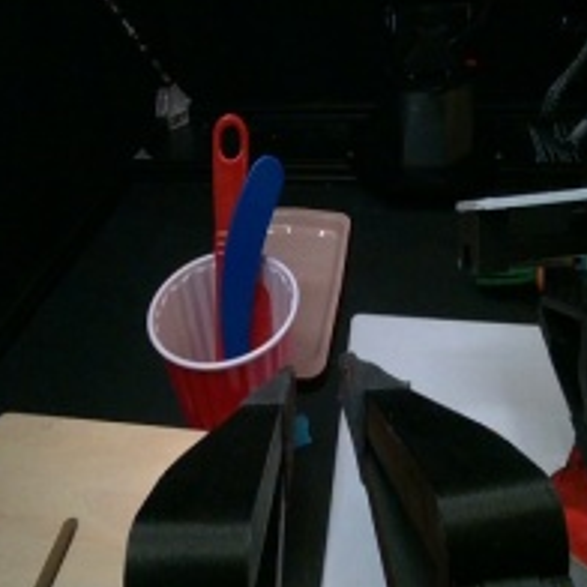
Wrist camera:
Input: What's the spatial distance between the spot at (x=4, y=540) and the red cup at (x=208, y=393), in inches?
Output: 4.2 in.
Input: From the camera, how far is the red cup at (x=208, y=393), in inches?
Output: 10.6 in.
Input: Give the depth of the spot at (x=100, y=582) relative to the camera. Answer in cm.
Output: 18.9 cm.
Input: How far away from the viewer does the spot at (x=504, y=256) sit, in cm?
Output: 20.7 cm.
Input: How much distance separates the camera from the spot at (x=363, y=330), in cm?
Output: 41.7 cm.
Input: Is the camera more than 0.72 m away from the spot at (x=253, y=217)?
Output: Nope.
